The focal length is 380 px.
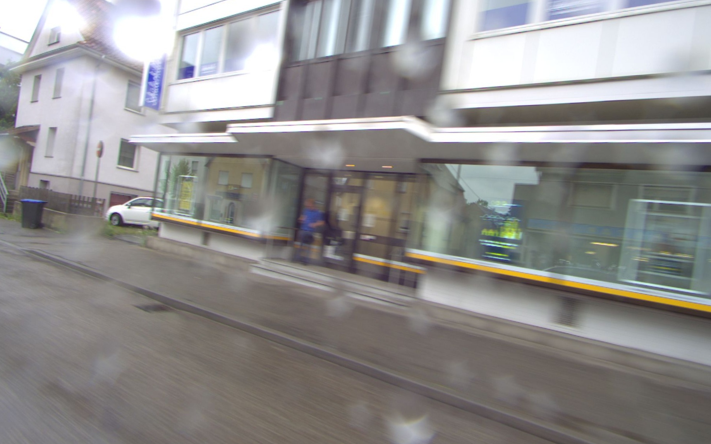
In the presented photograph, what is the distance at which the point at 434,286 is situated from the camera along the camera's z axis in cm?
769

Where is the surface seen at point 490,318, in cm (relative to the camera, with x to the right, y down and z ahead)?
(244, 170, 690)

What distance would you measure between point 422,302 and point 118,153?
1808 cm

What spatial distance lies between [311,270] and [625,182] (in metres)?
6.64

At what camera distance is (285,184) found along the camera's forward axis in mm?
10835

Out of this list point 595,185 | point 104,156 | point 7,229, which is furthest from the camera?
point 104,156

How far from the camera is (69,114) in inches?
709

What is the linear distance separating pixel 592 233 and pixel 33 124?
85.4 feet

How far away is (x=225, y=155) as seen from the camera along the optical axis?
36.2 ft

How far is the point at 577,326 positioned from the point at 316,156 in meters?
6.29

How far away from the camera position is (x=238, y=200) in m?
11.0

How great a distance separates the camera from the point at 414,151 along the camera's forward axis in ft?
24.3

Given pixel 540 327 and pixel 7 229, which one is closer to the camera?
pixel 540 327

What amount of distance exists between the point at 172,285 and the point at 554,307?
7076 millimetres

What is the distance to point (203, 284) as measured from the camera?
788 centimetres

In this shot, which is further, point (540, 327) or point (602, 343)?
point (540, 327)

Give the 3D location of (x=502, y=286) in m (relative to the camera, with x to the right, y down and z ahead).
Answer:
(2.70, 1.14, 7.03)

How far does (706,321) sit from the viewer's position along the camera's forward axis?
5.16 meters

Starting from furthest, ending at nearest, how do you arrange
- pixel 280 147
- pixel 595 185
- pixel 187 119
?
pixel 187 119
pixel 280 147
pixel 595 185

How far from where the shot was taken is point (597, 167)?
19.8 feet

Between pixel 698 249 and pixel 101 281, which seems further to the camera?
pixel 101 281

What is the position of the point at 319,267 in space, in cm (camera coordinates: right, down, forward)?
(-98, 118, 1020)

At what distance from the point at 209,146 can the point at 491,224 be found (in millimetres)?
7863
